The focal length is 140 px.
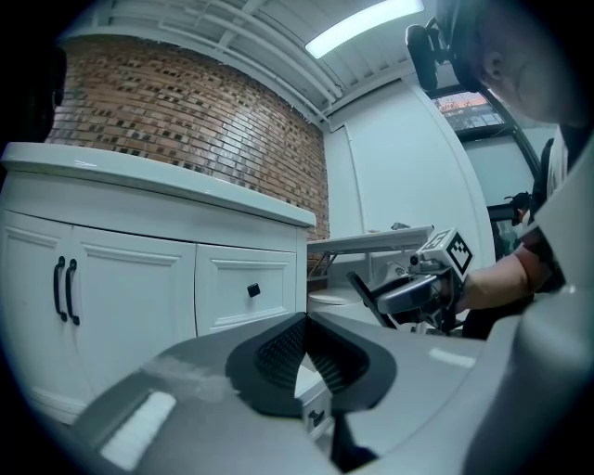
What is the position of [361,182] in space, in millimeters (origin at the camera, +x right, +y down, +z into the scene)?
(604, -545, 1229)

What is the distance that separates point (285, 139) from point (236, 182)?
70.2 cm

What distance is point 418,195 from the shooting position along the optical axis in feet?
2.934

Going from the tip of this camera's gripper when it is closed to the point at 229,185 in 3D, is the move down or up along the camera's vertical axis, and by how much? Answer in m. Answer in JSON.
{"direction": "up", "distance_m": 0.178}

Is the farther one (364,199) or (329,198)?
(329,198)

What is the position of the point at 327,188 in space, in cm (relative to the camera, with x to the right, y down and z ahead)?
(31.3, -55.2, 147.5)

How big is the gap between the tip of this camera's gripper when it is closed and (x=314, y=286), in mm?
1045

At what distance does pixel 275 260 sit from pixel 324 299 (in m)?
0.489

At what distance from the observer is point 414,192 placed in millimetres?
914

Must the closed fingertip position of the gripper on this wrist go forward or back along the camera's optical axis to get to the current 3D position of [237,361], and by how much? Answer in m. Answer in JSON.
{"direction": "back", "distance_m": 0.066}

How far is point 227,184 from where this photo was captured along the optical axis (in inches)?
11.45

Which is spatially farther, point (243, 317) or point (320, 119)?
point (320, 119)

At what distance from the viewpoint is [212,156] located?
0.694m

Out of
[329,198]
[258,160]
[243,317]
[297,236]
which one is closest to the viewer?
[243,317]

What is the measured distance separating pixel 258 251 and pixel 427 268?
36.9 centimetres

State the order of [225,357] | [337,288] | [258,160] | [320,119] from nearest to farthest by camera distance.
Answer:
[225,357]
[258,160]
[337,288]
[320,119]

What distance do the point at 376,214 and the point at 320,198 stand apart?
1.828 ft

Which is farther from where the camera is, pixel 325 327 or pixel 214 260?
pixel 214 260

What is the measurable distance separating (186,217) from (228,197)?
105 mm

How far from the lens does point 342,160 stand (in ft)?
4.578

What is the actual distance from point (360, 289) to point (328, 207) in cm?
135.7

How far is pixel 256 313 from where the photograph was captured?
344 millimetres

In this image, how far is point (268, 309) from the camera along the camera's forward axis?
369 millimetres

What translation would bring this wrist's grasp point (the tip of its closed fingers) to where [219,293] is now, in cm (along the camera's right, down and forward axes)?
(-19.1, 7.4, 17.6)

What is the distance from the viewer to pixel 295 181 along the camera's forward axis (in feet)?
3.793

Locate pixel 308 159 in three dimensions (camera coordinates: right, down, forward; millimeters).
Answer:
(102, -821, 1324)

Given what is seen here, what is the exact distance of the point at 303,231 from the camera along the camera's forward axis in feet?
1.616
